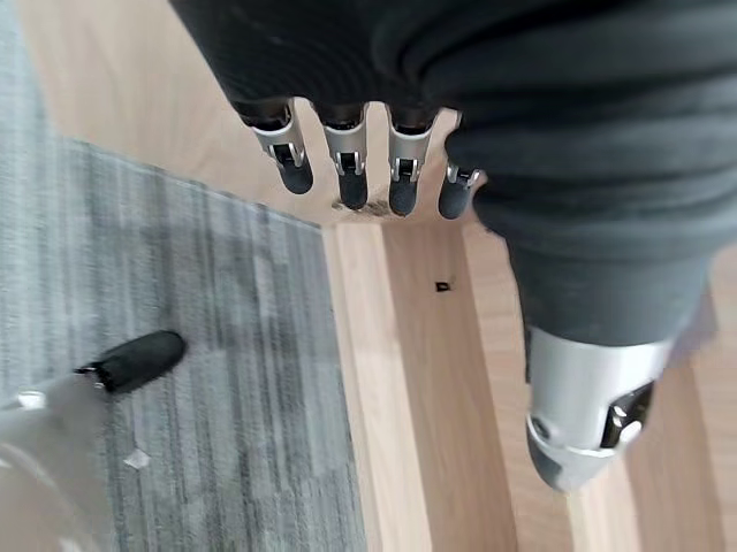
> Which has the larger depth value, the surface at (200, 300) or the surface at (531, 423)?
Probably the surface at (200, 300).
> Can you tell how far the surface at (333, 418) is from the camera (mm)? Roughly is fine.
Estimated at 633 mm.
> The surface at (171, 229) — depth (mm)? Roughly is fine.
545 mm or so.
> I need to know if the surface at (99, 159) is closer than 1000 mm to the camera.
Yep
